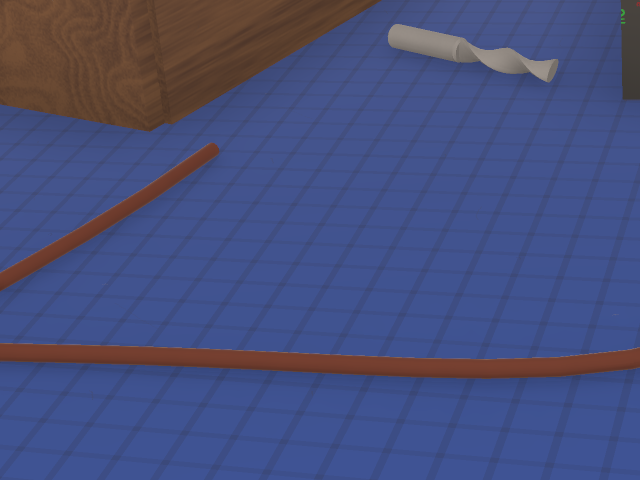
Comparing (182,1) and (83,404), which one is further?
(182,1)

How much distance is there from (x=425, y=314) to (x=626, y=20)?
16.3 centimetres

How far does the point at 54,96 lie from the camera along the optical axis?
0.62 meters

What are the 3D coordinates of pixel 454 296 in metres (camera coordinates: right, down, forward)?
(0.038, 0.016, 0.469)

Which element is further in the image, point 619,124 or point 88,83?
point 88,83

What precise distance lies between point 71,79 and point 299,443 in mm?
246

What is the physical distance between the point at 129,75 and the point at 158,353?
0.17 m

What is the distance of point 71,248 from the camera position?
51.7cm

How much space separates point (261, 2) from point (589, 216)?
0.19 meters

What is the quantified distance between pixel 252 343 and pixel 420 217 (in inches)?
3.37

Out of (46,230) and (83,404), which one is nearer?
(83,404)

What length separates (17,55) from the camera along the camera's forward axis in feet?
2.05

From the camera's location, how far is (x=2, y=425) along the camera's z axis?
431 millimetres

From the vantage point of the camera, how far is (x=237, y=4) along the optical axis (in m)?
0.63

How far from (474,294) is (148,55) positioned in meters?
0.18

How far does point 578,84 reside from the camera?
1.976 feet

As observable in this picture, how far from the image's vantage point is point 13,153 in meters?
0.60

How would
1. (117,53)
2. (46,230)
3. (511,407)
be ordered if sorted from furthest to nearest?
(117,53) → (46,230) → (511,407)

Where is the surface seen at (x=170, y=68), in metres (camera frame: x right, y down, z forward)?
(-0.054, -0.061, 0.599)

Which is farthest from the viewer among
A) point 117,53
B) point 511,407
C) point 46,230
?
point 117,53

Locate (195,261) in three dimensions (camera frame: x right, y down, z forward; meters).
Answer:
(-0.038, 0.006, 0.505)

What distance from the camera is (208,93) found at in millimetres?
620

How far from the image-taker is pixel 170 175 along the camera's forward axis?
55.3cm
